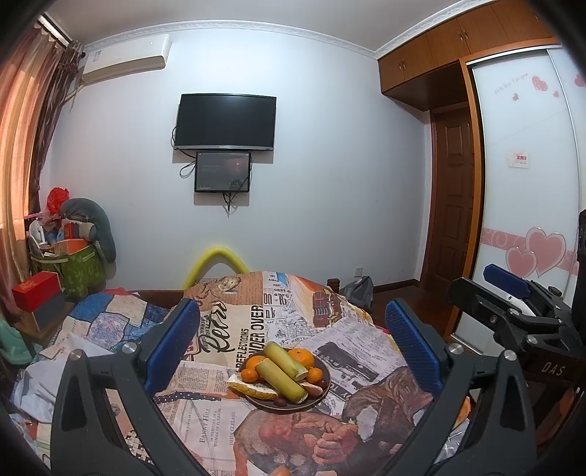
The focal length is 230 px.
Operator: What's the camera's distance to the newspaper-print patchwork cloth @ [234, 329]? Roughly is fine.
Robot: 0.6 m
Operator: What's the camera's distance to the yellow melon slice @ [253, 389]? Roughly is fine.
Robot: 0.3 m
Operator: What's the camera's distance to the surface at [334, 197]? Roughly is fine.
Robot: 1.9 m
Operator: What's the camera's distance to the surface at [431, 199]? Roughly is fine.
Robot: 2.1 m
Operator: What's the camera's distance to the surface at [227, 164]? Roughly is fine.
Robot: 1.5 m
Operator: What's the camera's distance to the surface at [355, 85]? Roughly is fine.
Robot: 1.7 m
